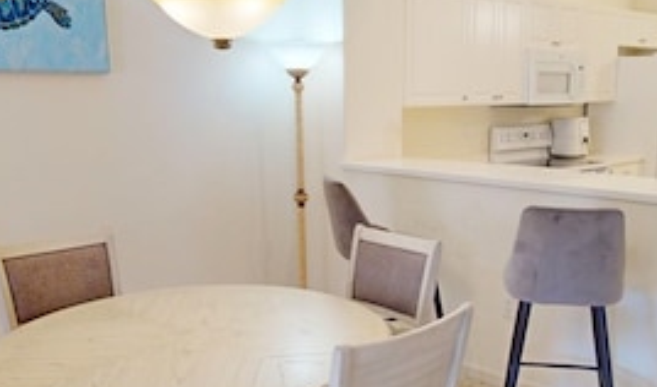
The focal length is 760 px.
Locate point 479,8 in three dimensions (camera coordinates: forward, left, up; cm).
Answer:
(458, -92, 111)

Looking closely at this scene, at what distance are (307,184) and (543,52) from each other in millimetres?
1945

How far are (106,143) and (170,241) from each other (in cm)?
57

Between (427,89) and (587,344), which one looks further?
(427,89)

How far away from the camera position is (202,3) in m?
2.20

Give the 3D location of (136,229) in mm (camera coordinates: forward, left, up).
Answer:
(3788, 889, -180)

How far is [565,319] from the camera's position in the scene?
3168mm

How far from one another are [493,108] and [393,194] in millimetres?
1895

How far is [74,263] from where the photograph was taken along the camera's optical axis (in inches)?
110

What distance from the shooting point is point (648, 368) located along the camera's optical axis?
9.53 ft

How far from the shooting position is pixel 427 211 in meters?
3.66

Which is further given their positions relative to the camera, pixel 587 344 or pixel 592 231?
pixel 587 344

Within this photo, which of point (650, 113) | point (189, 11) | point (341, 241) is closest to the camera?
point (189, 11)

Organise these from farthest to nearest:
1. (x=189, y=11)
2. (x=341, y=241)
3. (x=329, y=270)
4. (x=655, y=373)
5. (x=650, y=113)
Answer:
1. (x=650, y=113)
2. (x=329, y=270)
3. (x=341, y=241)
4. (x=655, y=373)
5. (x=189, y=11)

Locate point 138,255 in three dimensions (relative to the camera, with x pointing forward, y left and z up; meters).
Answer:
(3.81, 0.89, -0.31)

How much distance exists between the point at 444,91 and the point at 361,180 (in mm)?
903

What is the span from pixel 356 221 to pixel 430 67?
4.48 ft

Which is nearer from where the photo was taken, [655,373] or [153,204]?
[655,373]

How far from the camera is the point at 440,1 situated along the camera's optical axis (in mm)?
4380

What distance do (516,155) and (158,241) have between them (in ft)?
9.11

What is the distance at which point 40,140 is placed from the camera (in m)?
3.47

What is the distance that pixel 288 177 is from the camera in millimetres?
4273

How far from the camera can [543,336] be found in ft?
10.7
